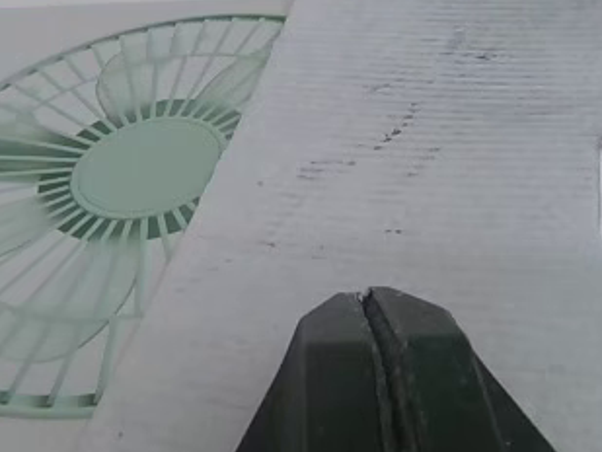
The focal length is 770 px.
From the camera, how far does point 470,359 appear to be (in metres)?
0.080

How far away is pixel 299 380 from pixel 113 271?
0.056 meters

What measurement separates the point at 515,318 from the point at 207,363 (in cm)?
4.3

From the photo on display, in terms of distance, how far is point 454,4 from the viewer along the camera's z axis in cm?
16.8

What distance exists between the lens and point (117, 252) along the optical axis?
0.419 feet

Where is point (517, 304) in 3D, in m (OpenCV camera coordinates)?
(0.030, 0.011, 0.106)

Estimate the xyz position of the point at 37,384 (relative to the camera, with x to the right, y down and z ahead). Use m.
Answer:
(-0.037, 0.022, 0.109)

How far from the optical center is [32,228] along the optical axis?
13.7 centimetres

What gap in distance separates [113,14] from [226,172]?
79 mm

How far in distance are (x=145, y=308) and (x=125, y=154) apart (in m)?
0.044

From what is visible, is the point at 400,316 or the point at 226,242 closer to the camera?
the point at 400,316

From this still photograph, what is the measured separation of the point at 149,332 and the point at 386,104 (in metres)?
0.064

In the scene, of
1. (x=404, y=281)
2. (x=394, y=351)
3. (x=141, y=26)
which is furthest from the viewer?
(x=141, y=26)

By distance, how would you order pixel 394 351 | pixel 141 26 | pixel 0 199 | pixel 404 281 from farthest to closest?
pixel 141 26 → pixel 0 199 → pixel 404 281 → pixel 394 351

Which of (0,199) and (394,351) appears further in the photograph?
(0,199)

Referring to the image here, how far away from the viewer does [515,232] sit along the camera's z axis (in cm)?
11.6

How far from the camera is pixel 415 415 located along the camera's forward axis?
0.227 ft

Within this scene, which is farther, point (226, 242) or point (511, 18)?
point (511, 18)

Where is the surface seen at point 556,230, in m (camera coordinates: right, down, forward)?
(0.039, 0.001, 0.115)

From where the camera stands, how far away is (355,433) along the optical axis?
0.068 metres

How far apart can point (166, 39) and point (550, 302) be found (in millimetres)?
112

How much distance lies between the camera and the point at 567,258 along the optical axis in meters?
0.111

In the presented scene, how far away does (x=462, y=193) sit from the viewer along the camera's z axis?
0.407 ft
